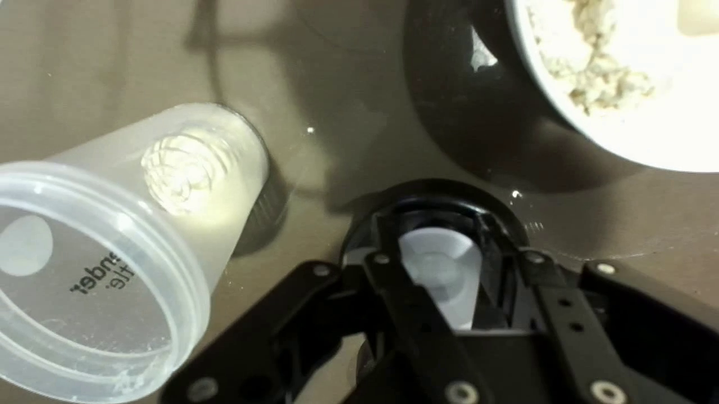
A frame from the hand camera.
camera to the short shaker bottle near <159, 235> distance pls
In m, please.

I'd estimate 0.132 m.

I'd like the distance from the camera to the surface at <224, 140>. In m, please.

Looks like 0.211 m.

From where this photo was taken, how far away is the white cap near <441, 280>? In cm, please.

The depth is 17.5 cm.

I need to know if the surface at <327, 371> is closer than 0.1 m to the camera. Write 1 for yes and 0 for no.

0

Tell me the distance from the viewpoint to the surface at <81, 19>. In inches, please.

8.9 in or so.

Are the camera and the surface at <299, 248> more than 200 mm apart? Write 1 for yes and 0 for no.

1

